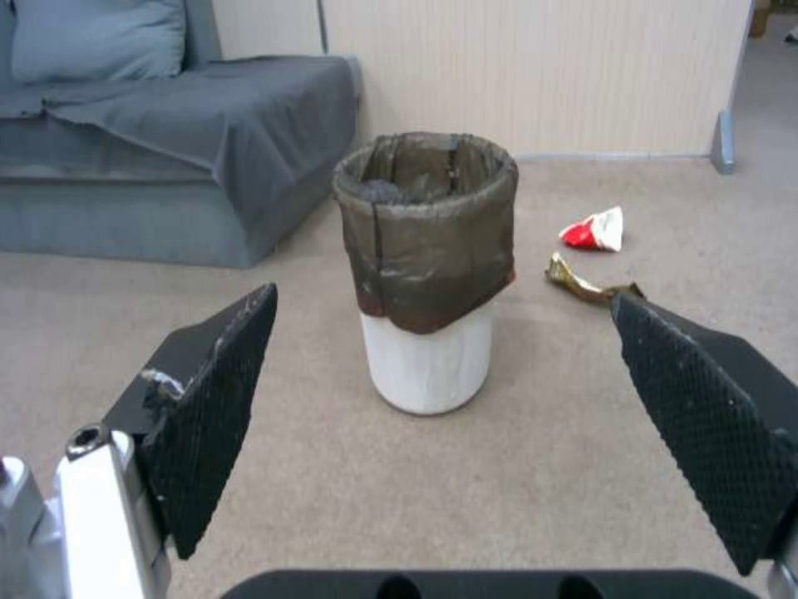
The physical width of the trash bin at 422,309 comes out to 21.8 centimetres.
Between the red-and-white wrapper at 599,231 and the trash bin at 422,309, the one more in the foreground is the trash bin.
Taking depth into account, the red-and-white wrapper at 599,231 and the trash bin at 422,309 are 61.4 centimetres apart.
